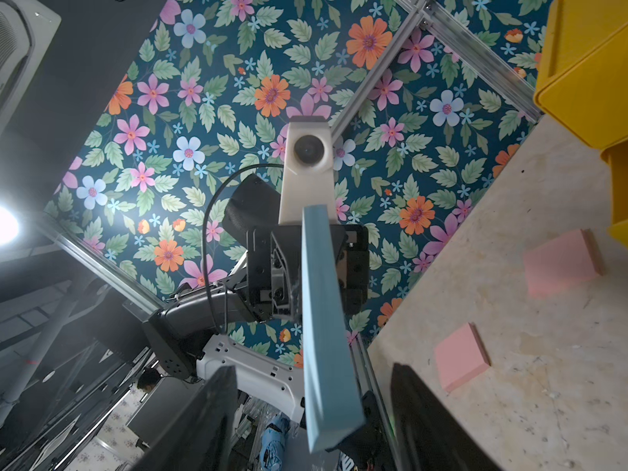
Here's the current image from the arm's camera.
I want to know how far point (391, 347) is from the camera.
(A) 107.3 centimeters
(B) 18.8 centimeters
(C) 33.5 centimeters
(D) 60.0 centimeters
D
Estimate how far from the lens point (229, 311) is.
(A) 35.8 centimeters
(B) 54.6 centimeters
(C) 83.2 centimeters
A
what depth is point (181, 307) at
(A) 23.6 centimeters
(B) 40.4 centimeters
B
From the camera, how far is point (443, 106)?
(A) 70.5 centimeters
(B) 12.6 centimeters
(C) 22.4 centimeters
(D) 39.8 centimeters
A
